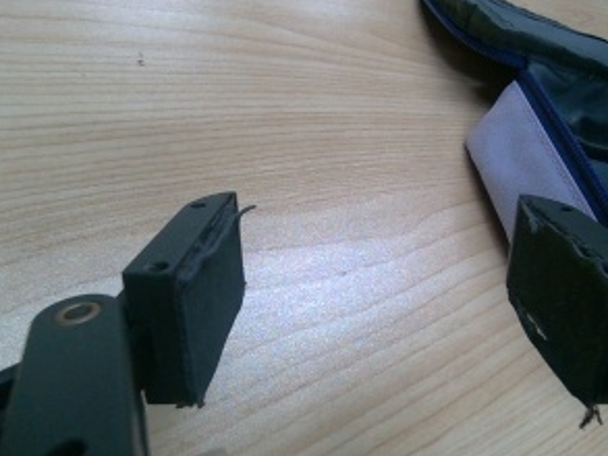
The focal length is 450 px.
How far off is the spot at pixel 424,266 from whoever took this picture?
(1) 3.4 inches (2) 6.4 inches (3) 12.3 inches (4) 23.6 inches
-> (2) 6.4 inches
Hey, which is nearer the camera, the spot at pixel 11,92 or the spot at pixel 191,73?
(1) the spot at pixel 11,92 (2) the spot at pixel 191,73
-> (1) the spot at pixel 11,92
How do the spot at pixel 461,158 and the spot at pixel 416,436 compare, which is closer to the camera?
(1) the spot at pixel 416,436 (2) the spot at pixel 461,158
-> (1) the spot at pixel 416,436
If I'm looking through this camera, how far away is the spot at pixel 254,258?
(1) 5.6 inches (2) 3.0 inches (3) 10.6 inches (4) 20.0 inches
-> (1) 5.6 inches
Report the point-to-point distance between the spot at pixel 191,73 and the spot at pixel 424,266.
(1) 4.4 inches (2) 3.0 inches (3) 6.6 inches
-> (1) 4.4 inches
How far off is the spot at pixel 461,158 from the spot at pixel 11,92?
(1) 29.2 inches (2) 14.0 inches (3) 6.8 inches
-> (3) 6.8 inches
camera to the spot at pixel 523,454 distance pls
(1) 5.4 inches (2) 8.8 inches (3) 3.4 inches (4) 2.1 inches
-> (1) 5.4 inches
